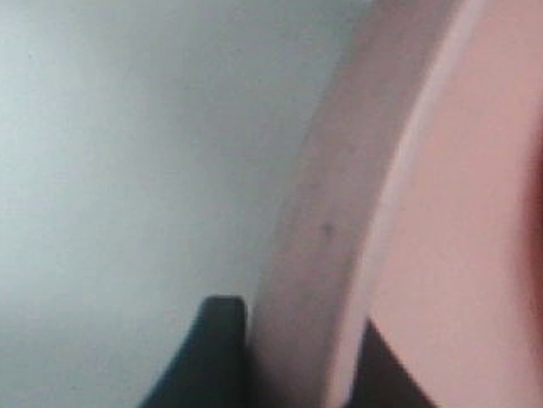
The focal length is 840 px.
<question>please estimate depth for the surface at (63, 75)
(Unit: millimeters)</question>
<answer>210 mm</answer>
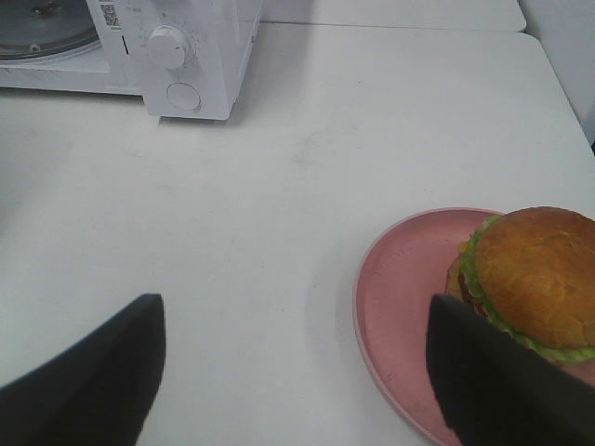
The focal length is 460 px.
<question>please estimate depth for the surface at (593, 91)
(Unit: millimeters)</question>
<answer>524 mm</answer>
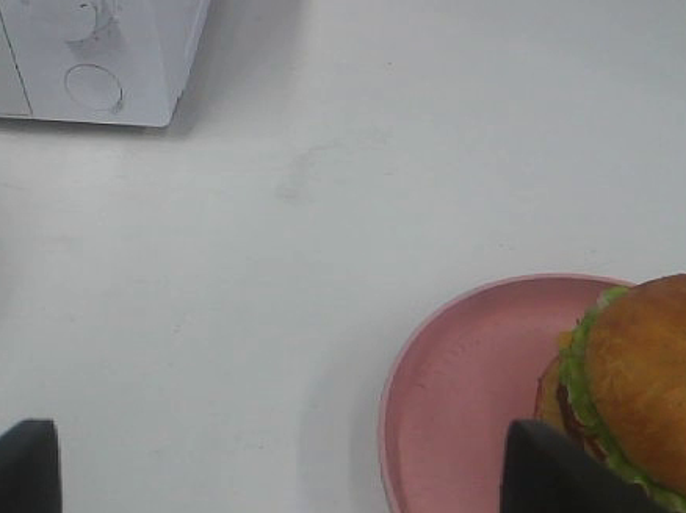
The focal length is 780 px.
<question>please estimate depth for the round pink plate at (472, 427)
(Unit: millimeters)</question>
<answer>387 mm</answer>
